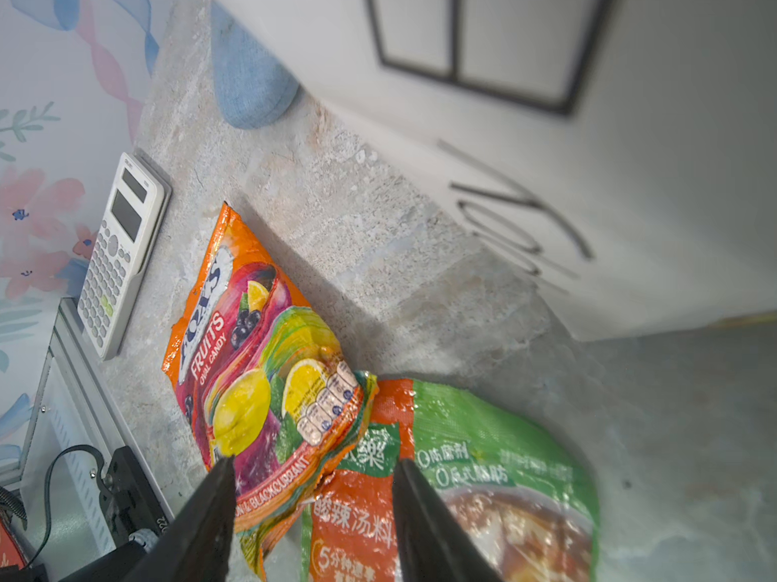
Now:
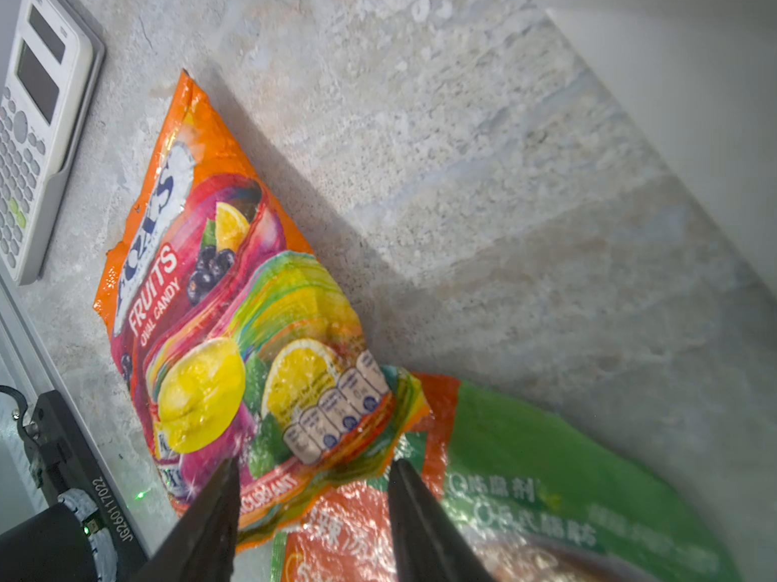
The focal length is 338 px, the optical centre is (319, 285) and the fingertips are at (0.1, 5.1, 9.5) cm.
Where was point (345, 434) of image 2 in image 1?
[335, 418]
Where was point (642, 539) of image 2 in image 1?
[530, 466]
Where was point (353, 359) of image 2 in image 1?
[335, 367]
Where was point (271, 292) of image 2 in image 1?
[284, 332]
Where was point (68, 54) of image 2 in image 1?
[148, 196]
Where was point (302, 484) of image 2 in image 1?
[312, 463]
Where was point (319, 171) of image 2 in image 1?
[312, 254]
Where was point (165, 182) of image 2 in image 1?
[215, 272]
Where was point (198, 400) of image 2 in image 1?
[240, 416]
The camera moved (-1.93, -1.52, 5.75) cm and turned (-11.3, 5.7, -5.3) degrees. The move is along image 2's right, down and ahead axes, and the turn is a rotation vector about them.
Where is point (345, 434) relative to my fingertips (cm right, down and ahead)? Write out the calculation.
Match in image 1: (335, 418)
Lens distortion: small
With the camera's turn undone = (335, 418) rotated by (11.3, -5.7, 5.3) degrees = (293, 345)
Shift in y = 345 - 434 = -89 px
Pixels from centre = 345 - 285 = 60 px
Depth = (focal length * move down - pixels from centre * move ahead) / shift = (338 * (-1.52) - 60 * 5.75) / (-89) = (-513.76 - 345) / (-89) = -858.76 / (-89) = 9.6 cm
Right of the camera ~ 0.8 cm
Down from the camera ~ 4.0 cm
From the fingertips = (right, down, depth) - fingertips = (0.8, 4.0, 9.6) - (0.1, 5.1, 9.5) = (0.7, -1.1, 0.1) cm
If I closed now, would that point be between the fingertips? maybe
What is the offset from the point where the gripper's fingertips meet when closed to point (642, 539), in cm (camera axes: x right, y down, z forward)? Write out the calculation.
Match in image 1: (530, 466)
Lens distortion: small
With the camera's turn undone = (530, 466) rotated by (11.3, -5.7, 5.3) degrees = (459, 395)
Shift in x = 459 - 642 = -183 px
Pixels from centre = 459 - 319 = 140 px
Depth = (focal length * move right - pixels from centre * move ahead) / shift = (338 * (-1.93) - 140 * 5.75) / (-183) = (-652.34 - 805) / (-183) = -1457.34 / (-183) = 8.0 cm
Right of the camera ~ 7.7 cm
Down from the camera ~ 5.6 cm
From the fingertips = (right, down, depth) - fingertips = (7.7, 5.6, 8.0) - (0.1, 5.1, 9.5) = (7.6, 0.5, -1.5) cm
If I closed now, would that point be between the fingertips? no
